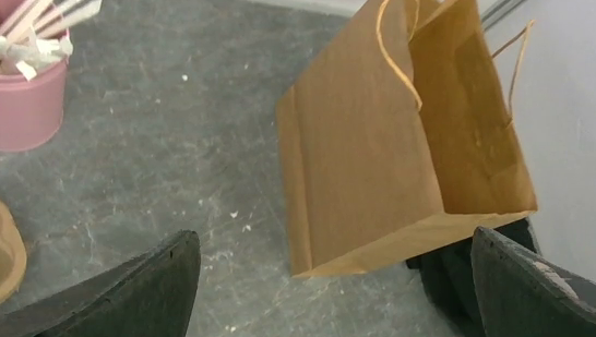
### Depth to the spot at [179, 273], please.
about 13.1 cm

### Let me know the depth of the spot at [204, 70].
about 68.7 cm

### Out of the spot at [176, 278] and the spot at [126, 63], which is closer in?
the spot at [176, 278]

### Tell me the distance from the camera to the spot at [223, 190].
about 63.2 cm

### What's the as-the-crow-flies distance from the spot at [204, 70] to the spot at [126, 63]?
about 10.4 cm

